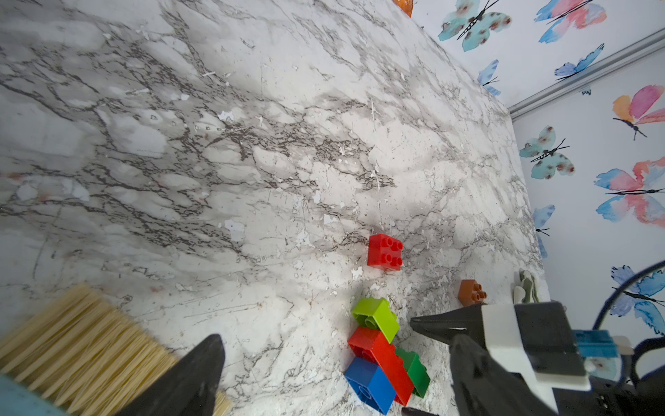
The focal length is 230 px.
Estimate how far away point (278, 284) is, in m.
0.193
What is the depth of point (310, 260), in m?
0.213
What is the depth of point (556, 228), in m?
0.655
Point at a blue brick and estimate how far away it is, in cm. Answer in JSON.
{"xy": [365, 377], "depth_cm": 19.3}
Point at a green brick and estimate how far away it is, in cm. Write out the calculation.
Position in the image: (372, 314)
Edge pixels: (370, 328), (387, 301)
Span in pixels = sqrt((387 - 370)^2 + (328 - 301)^2) = 32 px
Real span: about 2.8 cm
Distance = focal length * real span / span in pixels = 230 * 2.8 / 32 = 20.1 cm
